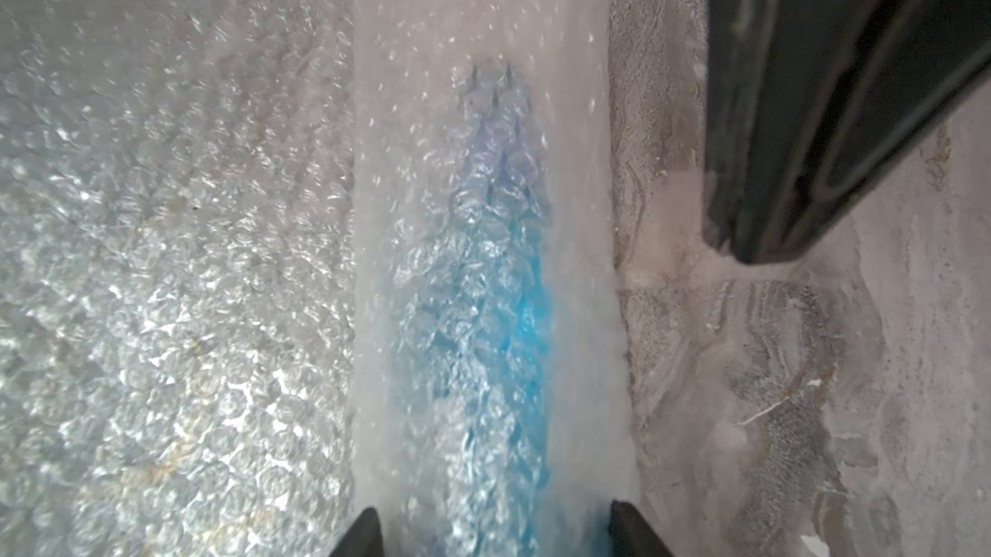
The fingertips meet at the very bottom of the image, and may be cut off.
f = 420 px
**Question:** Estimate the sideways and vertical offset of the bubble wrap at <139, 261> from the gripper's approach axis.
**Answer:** left: 5.0 inches, up: 1.2 inches

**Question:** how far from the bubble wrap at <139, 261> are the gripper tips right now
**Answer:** ~5.9 inches

